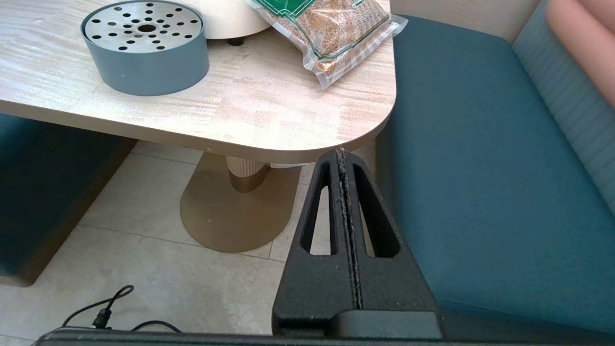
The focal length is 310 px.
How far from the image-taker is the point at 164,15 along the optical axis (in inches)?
14.21

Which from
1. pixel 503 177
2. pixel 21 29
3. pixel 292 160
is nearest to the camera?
pixel 292 160

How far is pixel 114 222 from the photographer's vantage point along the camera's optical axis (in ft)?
3.338

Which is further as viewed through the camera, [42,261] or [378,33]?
[42,261]

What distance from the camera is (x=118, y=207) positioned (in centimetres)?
105.2

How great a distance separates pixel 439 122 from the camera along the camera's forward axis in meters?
0.843

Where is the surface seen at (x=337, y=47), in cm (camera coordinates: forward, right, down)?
(37.8, 3.6, -15.1)

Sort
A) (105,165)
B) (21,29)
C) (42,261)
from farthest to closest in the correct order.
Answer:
(105,165) > (42,261) > (21,29)

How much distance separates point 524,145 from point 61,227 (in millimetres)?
1326

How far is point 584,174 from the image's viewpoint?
79.4 centimetres

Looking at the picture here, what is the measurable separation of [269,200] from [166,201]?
355 millimetres

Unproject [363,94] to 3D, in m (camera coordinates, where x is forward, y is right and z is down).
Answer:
(0.383, 0.069, -0.096)

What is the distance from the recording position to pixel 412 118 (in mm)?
846

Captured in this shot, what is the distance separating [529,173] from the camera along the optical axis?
0.755 m

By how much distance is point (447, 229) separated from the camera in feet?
2.081

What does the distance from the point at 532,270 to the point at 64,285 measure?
1169mm

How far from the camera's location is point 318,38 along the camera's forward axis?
1.244 feet

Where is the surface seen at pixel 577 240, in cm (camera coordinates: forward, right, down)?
(64.8, 57.1, 14.2)

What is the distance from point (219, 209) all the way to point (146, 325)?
0.401 meters

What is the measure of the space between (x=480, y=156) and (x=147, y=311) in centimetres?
97.8

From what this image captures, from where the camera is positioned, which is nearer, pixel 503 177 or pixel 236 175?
pixel 503 177

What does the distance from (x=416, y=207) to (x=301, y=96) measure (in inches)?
16.43
